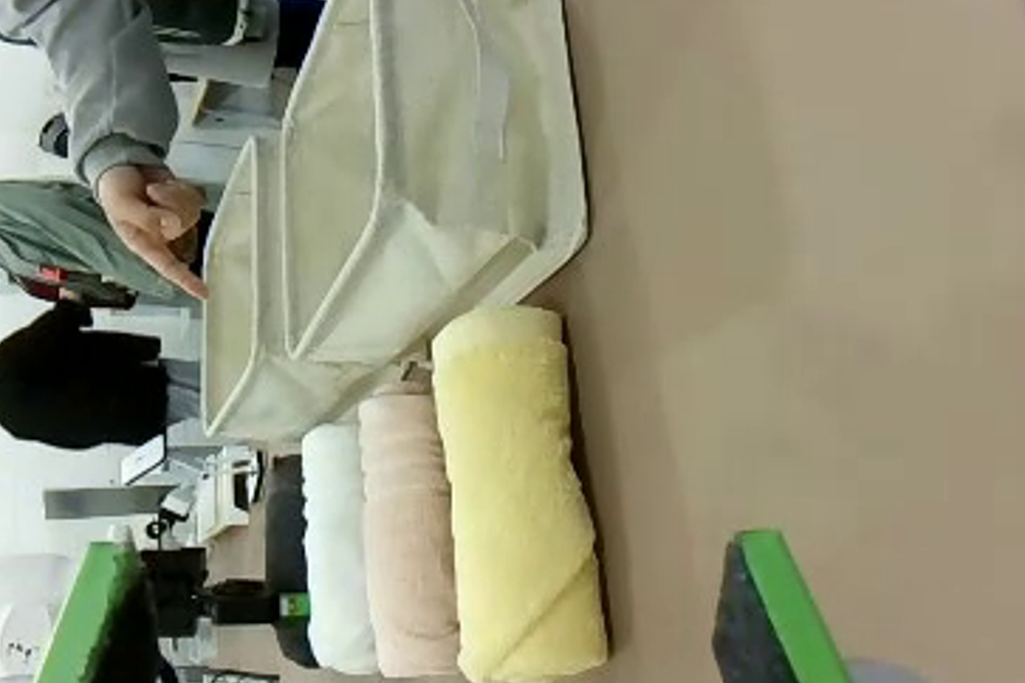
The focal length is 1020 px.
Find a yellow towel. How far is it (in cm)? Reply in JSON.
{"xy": [523, 532], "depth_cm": 53.8}
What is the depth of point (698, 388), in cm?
48.8
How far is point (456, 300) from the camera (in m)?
0.644
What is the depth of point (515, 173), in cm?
58.7
